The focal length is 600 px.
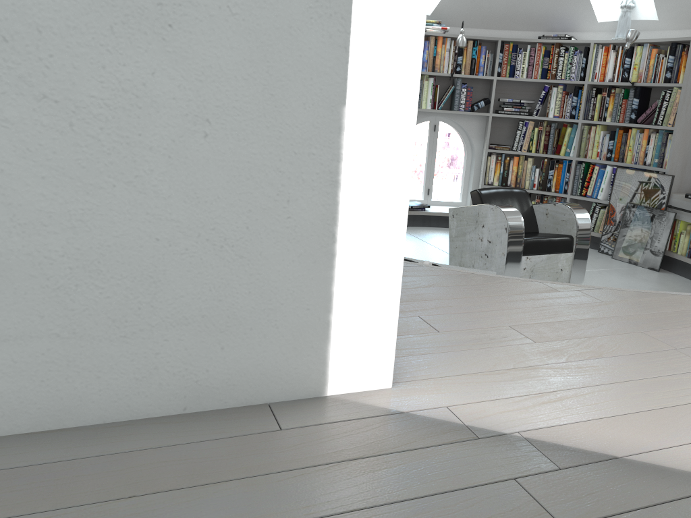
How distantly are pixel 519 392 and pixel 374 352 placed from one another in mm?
367

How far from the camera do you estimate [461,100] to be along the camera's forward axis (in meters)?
6.39

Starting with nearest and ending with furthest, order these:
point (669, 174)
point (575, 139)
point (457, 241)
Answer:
point (457, 241) < point (669, 174) < point (575, 139)

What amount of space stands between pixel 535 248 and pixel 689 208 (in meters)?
1.87

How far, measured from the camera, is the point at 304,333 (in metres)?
1.28

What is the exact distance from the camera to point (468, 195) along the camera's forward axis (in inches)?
277

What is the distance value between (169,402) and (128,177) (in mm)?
459

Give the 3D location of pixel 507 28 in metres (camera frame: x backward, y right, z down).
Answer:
(-6.47, 1.75, -2.30)

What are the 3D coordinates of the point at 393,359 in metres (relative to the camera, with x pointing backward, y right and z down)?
(-1.37, 0.11, 0.27)

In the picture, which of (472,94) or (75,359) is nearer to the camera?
(75,359)

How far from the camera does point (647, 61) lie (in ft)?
18.3

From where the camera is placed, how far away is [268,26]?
1.10m

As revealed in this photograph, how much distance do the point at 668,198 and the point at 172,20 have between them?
544 centimetres

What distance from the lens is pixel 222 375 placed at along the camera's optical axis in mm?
1231

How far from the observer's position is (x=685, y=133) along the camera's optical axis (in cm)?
540

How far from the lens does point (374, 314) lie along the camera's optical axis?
1325 millimetres

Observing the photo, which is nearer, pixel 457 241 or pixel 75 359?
pixel 75 359

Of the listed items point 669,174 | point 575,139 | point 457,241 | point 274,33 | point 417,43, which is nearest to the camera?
point 274,33

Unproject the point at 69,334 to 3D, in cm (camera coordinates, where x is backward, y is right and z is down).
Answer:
(-110, -51, 17)

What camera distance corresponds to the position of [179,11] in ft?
3.40

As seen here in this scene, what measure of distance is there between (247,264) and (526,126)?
225 inches

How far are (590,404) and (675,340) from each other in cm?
62

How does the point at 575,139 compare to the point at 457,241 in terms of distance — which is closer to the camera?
the point at 457,241
